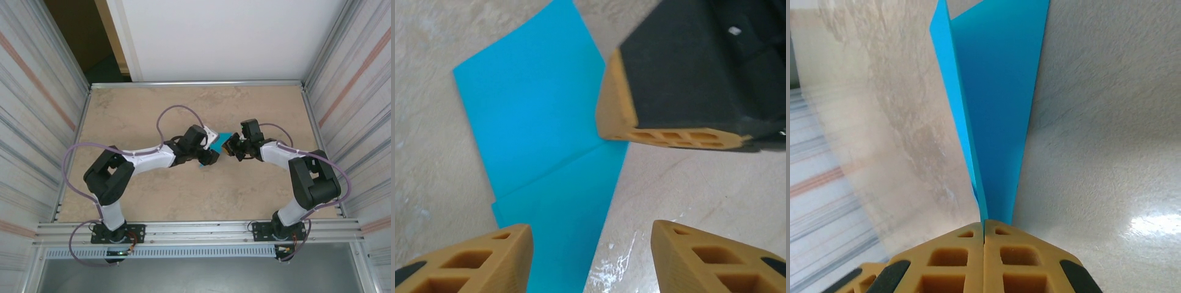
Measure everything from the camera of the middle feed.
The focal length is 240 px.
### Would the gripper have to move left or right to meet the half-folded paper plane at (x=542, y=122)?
From what I can see, left.

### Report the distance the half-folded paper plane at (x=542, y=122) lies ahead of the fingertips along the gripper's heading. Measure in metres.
It's 0.077 m.

